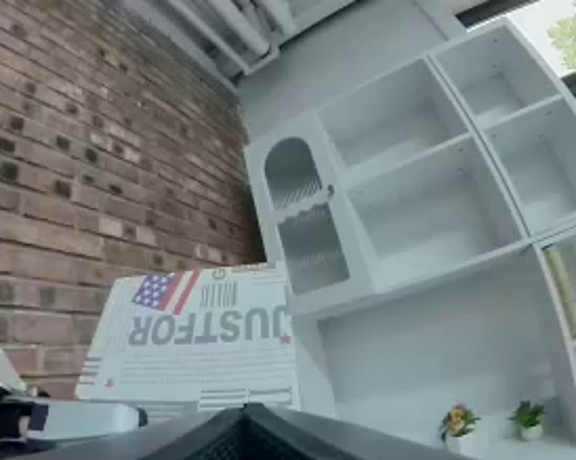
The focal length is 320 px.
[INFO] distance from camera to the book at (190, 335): 23.1 cm
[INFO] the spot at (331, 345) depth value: 109.8 cm
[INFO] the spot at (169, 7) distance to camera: 115.3 cm
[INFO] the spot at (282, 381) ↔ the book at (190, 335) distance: 8.2 cm
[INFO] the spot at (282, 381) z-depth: 20.1 cm
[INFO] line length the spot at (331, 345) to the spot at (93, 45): 127.1 cm
